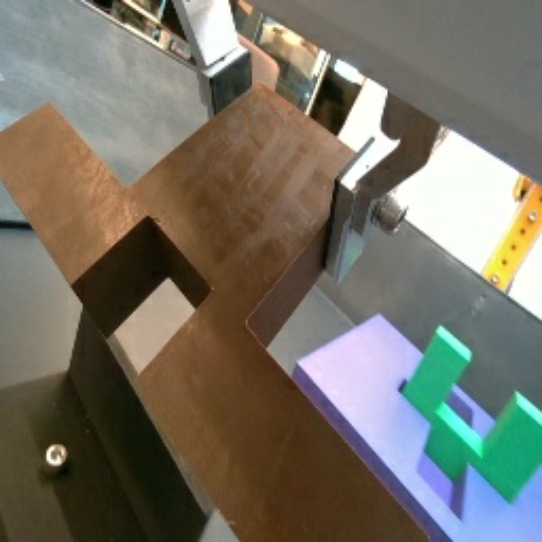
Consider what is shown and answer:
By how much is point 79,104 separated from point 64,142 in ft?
0.922

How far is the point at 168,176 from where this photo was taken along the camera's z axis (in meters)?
0.115

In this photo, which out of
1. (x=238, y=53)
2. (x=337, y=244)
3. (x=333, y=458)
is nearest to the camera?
(x=333, y=458)

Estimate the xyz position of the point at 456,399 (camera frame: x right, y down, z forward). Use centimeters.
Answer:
(22.0, 11.1, 37.7)

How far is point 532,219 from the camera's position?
1.575ft

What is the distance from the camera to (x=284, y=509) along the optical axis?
7.0 centimetres

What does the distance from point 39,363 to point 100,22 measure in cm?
32.9

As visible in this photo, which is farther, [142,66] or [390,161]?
[142,66]

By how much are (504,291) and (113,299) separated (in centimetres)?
55.4

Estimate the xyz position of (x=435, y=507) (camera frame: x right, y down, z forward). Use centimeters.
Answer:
(11.1, 11.6, 21.3)

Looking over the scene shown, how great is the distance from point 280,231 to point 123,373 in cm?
11.7

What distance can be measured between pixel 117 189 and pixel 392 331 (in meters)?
0.384

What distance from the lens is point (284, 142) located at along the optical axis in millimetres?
122

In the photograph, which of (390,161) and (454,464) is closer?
(390,161)

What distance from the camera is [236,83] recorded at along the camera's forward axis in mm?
137

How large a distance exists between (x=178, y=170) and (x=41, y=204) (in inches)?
1.81

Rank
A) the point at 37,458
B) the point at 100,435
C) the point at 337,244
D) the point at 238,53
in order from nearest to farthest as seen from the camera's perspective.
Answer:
the point at 337,244
the point at 238,53
the point at 37,458
the point at 100,435

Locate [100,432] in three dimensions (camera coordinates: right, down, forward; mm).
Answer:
(-94, 70, 188)

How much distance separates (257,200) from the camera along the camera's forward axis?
0.362 feet

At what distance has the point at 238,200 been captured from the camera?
0.363ft

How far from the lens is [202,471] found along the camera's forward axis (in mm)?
74

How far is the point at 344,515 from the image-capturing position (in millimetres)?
69
